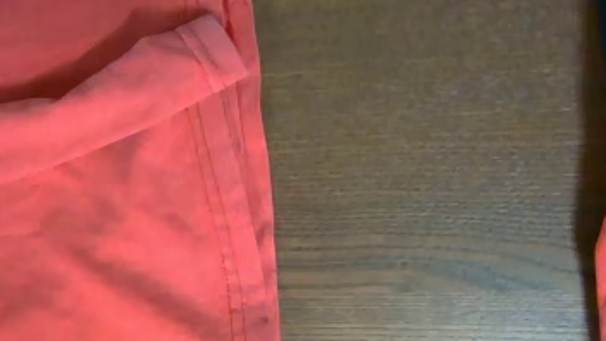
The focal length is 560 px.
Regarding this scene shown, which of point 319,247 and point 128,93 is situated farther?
point 319,247

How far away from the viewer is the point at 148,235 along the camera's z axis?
0.267 metres

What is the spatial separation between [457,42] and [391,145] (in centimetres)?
5.4

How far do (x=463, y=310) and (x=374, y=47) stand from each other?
0.429 ft

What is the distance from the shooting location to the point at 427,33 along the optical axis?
0.271 metres

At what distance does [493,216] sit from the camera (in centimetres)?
27.1

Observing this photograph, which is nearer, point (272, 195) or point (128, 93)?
point (128, 93)

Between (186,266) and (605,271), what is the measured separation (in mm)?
187

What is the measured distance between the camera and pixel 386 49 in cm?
27.1

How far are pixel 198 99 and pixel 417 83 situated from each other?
0.331ft

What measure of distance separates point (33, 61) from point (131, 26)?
0.179 feet

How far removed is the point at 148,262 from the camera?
266 millimetres

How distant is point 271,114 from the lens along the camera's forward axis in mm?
273

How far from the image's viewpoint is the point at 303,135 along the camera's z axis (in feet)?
0.895

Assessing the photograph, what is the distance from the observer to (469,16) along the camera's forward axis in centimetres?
27.0

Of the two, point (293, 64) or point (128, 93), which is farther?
point (293, 64)

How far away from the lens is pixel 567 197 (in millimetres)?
269

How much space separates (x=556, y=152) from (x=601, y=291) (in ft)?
0.211

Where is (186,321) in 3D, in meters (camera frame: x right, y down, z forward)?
(-0.056, 0.073, 0.262)

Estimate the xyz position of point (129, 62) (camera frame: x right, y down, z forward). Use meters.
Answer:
(-0.079, -0.049, 0.250)

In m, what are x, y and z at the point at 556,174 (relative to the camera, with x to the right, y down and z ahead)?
(0.113, 0.003, 0.270)
